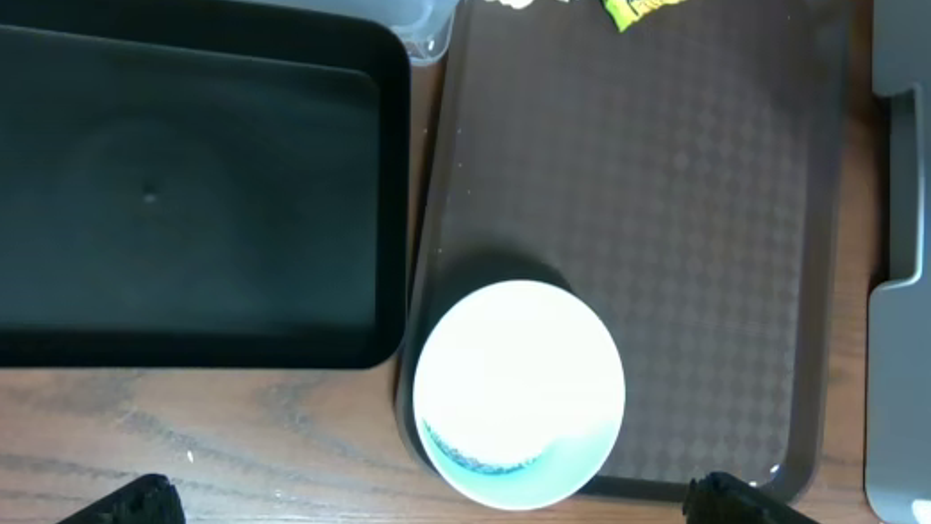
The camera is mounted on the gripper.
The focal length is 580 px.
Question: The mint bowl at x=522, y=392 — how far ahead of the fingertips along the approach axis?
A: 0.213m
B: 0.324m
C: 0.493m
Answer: A

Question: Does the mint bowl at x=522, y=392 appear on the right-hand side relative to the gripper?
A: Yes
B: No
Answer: A

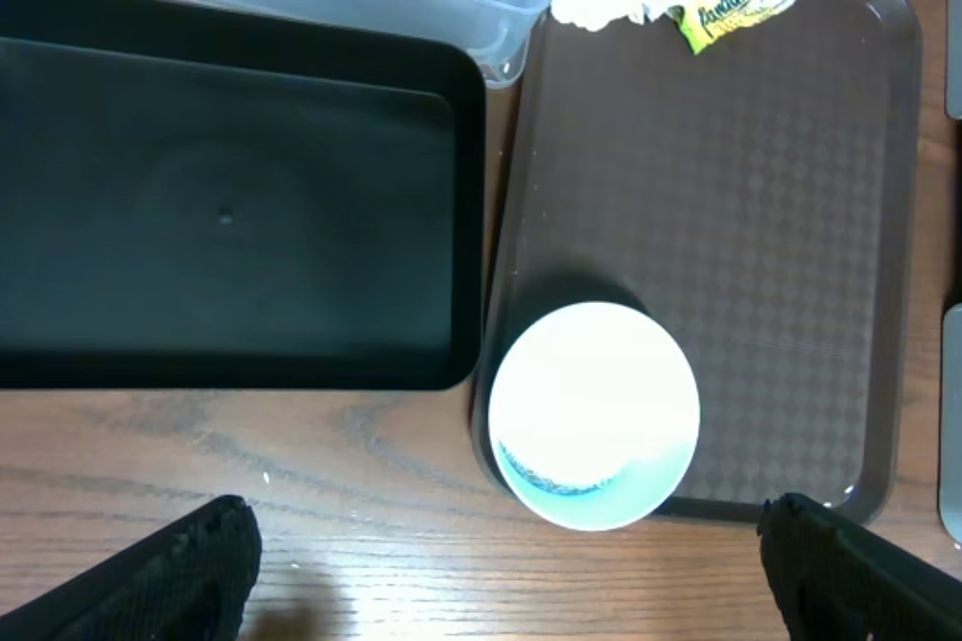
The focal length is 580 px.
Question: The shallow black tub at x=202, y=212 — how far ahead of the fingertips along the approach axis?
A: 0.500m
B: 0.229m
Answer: B

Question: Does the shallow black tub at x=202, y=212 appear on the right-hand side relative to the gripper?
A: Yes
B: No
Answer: B

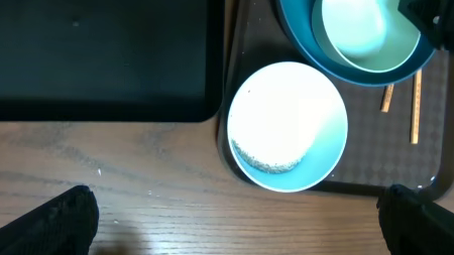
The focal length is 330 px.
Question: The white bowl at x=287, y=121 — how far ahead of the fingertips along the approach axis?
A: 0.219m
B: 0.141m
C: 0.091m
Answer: A

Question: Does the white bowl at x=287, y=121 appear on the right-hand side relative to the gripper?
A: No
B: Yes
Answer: B

